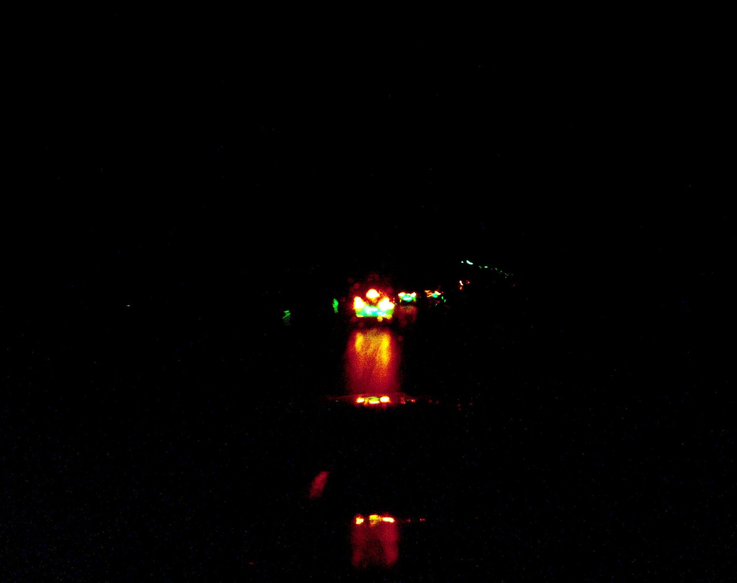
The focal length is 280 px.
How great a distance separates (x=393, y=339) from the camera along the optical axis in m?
8.52

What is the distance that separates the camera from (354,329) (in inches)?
457

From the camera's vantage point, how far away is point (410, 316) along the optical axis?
1578 centimetres

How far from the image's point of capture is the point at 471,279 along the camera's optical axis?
1938cm

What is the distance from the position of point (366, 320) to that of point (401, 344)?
4.30 m

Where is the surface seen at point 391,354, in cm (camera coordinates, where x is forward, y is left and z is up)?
(669, -44, -155)

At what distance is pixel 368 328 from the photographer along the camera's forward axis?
37.5 feet

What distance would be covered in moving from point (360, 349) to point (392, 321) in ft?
18.2

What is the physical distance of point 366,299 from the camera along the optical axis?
11968 mm

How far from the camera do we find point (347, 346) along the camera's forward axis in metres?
7.49

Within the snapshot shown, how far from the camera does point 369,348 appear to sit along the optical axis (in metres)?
7.21

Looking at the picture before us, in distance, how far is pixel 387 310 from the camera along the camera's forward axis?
476 inches

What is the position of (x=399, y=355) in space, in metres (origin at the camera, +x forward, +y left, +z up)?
(6.32, -0.60, -1.49)

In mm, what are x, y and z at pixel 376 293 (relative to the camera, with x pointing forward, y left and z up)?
(12279, -111, -176)
